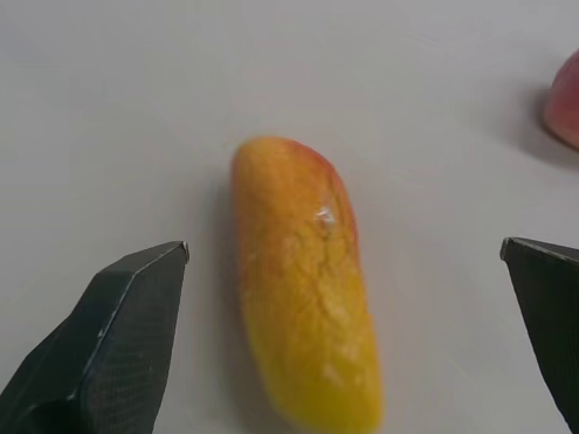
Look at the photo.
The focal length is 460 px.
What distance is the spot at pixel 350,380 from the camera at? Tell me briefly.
The distance from the camera to the spot at pixel 350,380 is 13.5 cm.

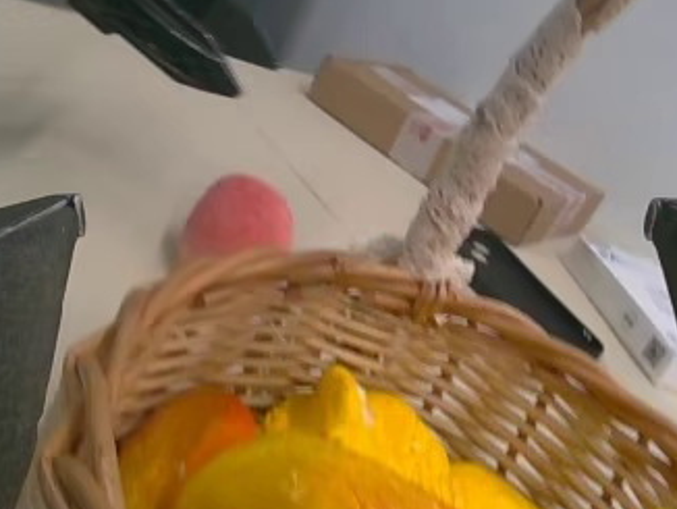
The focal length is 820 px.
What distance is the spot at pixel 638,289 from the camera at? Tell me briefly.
The distance from the camera to the spot at pixel 638,289 is 67.7 cm.

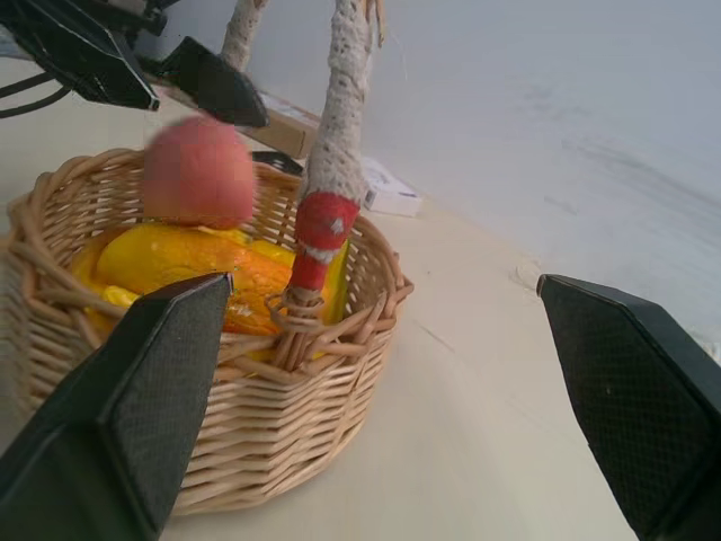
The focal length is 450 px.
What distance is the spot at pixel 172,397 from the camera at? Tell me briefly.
The distance from the camera to the spot at pixel 172,397 is 6.9 cm.

